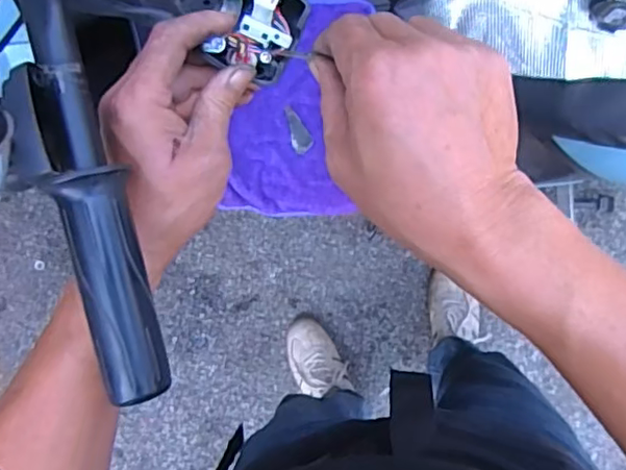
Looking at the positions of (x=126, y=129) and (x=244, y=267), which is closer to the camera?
(x=126, y=129)

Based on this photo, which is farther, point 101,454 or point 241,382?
point 241,382

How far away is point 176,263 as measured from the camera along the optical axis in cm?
134.8

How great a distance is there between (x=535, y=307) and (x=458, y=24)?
418 mm

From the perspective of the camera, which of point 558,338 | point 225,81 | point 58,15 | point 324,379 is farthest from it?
point 324,379

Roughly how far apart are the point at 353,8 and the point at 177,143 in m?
0.73

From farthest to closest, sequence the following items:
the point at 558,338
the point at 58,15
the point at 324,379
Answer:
the point at 324,379 > the point at 58,15 > the point at 558,338

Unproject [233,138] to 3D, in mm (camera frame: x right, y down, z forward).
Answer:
(-124, -154, 969)

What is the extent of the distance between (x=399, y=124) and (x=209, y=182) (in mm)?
128

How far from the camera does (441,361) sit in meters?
1.18

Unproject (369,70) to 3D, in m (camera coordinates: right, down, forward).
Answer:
(0.024, -0.070, 0.259)

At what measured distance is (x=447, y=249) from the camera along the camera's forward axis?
0.881 ft

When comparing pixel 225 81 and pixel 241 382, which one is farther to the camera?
pixel 241 382

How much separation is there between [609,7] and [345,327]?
3.003ft

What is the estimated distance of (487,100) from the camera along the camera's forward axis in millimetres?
269

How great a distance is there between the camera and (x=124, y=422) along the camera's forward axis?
1.34m

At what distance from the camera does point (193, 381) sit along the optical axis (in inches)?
52.95

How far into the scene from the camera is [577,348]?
25.7 cm

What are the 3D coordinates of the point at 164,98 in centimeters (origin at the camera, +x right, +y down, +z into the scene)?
(-8.0, -7.4, 33.0)

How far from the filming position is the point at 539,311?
259 mm

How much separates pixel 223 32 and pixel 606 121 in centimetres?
44.0

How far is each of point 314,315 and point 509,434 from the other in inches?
34.17

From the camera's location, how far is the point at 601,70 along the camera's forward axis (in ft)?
1.94
